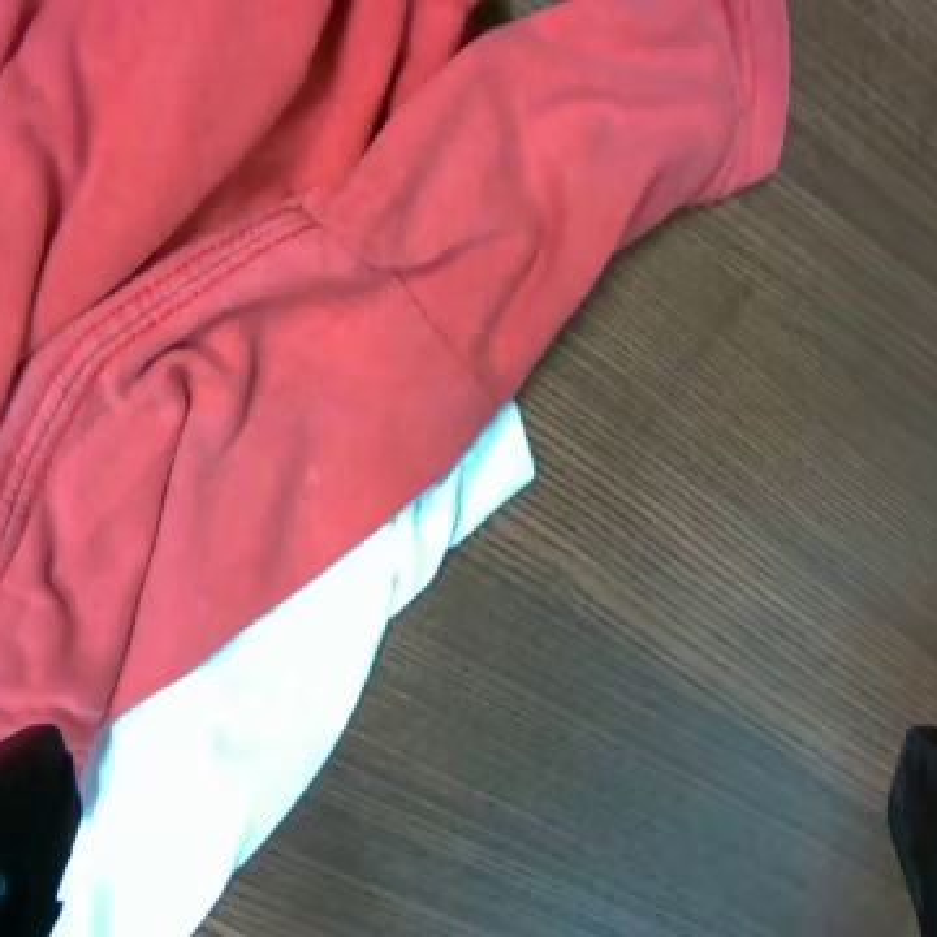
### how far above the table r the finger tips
I'd estimate 12.7 cm.

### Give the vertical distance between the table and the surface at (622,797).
It's 0.0 cm up.

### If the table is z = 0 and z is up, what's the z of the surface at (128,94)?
Its height is 3.2 cm.

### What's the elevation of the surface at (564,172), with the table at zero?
It's 2.4 cm up.

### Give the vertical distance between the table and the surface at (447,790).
It's 0.0 cm up.

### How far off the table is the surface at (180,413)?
It's 1.8 cm up.

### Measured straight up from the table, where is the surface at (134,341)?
It's 2.5 cm up.

